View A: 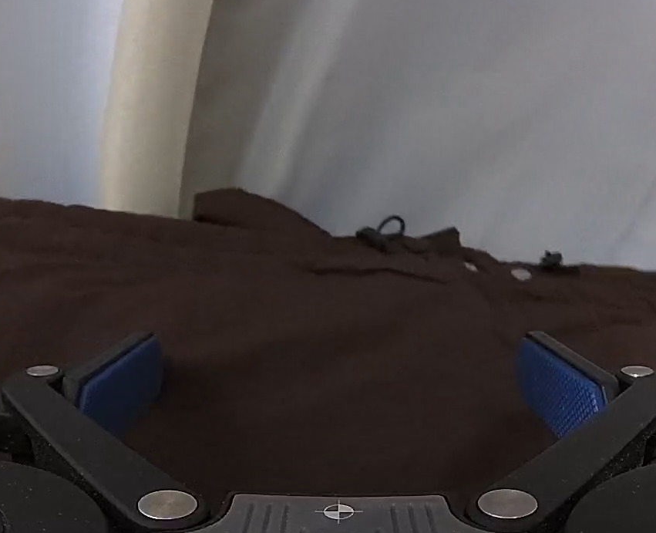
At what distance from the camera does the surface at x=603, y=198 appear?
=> 44.9 cm
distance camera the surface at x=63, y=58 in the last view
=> 30.4 cm
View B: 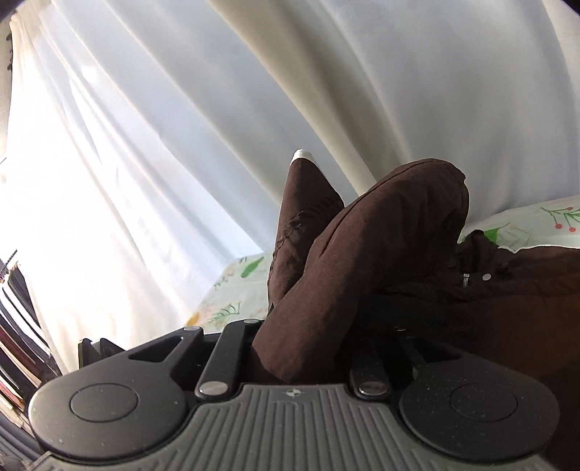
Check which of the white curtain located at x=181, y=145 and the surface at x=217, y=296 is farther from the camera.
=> The surface at x=217, y=296
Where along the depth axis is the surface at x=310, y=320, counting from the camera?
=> 7.3 cm
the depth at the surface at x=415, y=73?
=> 33.0 cm
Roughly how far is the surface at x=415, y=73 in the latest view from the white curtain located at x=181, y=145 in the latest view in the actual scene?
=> 60.2 cm
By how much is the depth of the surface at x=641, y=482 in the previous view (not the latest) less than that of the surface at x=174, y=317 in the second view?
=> 95.4 cm
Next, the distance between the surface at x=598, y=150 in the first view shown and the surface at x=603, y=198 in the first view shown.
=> 5.0 cm
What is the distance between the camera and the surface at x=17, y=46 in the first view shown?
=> 29.2 cm
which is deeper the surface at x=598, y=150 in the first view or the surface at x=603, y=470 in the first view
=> The surface at x=598, y=150 in the first view
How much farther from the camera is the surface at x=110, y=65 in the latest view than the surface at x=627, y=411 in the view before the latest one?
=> 43.9 cm
